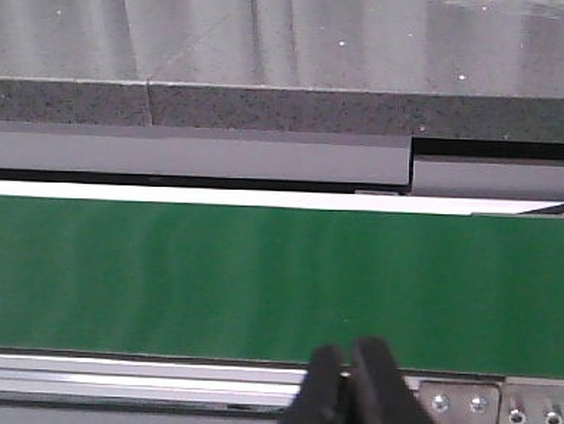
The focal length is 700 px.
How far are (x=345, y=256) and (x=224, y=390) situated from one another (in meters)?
0.106

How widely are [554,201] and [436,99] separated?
0.144m

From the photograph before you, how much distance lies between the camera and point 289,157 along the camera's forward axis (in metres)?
0.617

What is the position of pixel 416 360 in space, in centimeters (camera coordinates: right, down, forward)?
(5.8, 6.3, 29.9)

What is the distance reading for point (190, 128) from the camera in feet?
2.015

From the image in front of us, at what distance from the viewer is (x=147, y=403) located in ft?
1.062

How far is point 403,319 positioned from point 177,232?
14.8cm

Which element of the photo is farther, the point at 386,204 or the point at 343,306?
the point at 386,204

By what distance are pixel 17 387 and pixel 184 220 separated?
135 millimetres

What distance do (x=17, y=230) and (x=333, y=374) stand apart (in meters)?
0.354

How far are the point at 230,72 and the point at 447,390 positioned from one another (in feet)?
1.312

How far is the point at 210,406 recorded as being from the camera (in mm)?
317

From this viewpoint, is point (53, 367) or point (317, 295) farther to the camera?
point (317, 295)

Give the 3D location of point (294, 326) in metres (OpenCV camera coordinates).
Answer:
(0.006, 0.052, 0.324)

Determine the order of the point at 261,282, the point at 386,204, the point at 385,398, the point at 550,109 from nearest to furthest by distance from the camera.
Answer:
1. the point at 385,398
2. the point at 261,282
3. the point at 550,109
4. the point at 386,204

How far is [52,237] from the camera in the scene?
40.9 cm

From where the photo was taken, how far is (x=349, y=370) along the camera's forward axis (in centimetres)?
10.4

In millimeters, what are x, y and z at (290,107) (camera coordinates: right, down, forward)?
(7, -86, 583)

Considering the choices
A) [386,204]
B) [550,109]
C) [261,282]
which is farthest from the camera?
[386,204]

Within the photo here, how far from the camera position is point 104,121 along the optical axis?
616 mm

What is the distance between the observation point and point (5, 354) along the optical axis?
31.8 cm

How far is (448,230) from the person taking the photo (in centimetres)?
40.2

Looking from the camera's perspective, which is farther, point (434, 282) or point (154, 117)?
point (154, 117)
